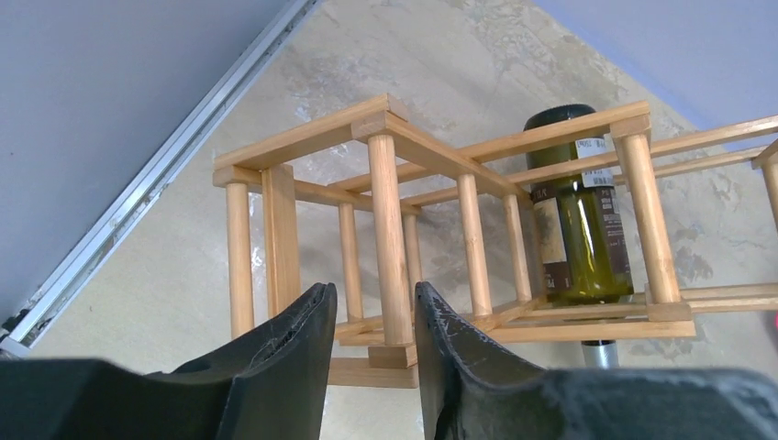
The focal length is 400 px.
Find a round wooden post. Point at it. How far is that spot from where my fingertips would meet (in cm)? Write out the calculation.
Where the fingertips would meet: at (374, 290), depth ≈ 14.8 cm
Round wooden post: at (393, 277), depth ≈ 17.5 cm
Forward = object depth - fingertip depth = 17.5 - 14.8 = 2.7 cm
Right of the fingertips ≈ 0.7 cm
Down from the fingertips ≈ -0.1 cm
Distance = √(forward² + right² + down²) = √(2.7² + 0.7² + (-0.1)²) = 2.8 cm
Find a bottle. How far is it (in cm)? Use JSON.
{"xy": [576, 205], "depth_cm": 35.6}
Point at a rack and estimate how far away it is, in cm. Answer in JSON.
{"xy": [252, 170], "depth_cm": 24.1}
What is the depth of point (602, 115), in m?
0.226
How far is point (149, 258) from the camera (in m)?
0.362
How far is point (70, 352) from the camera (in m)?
0.335
